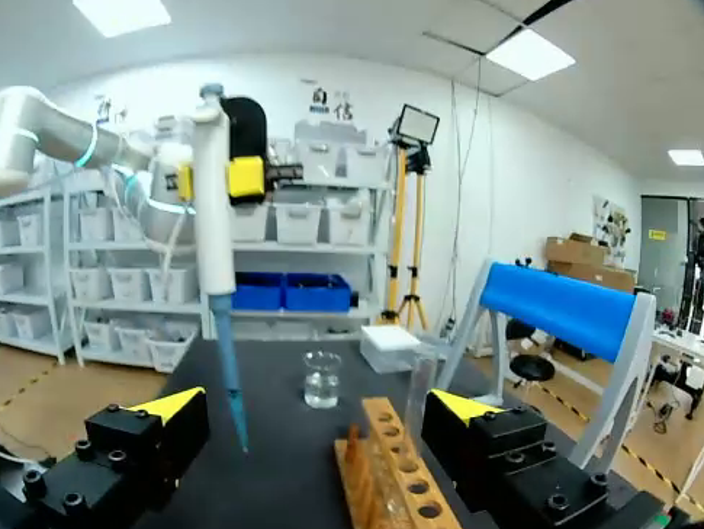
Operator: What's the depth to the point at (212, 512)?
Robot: The point at (212, 512) lies at roughly 22.6 centimetres from the camera.
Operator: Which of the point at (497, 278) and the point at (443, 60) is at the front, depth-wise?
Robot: Of the point at (497, 278) and the point at (443, 60), the one in front from the camera's view is the point at (497, 278).
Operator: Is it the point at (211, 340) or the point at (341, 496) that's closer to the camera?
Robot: Looking at the point at (211, 340) and the point at (341, 496), the camera sits closer to the point at (341, 496).
